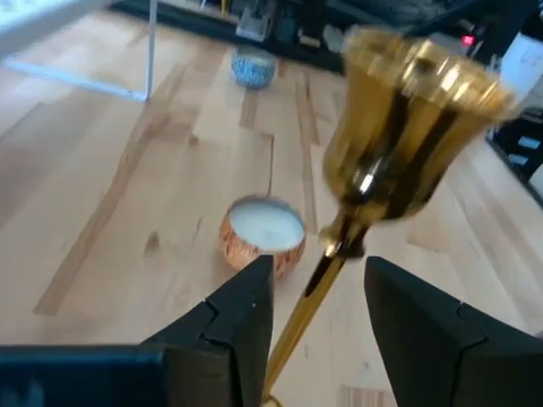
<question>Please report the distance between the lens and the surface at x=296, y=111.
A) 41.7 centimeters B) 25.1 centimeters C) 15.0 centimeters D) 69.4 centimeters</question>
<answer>A) 41.7 centimeters</answer>
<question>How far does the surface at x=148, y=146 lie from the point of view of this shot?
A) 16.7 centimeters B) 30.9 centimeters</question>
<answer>B) 30.9 centimeters</answer>
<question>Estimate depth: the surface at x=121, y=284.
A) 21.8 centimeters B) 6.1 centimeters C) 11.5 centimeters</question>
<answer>A) 21.8 centimeters</answer>
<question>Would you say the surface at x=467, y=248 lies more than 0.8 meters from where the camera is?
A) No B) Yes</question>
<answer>A) No</answer>
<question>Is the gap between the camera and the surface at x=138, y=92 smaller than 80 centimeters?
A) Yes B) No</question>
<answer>A) Yes</answer>
